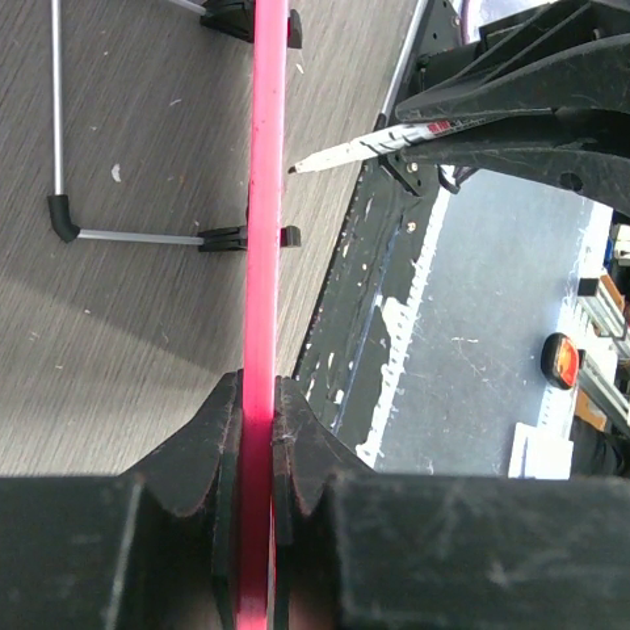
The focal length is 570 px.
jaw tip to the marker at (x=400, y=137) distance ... 15.0 centimeters
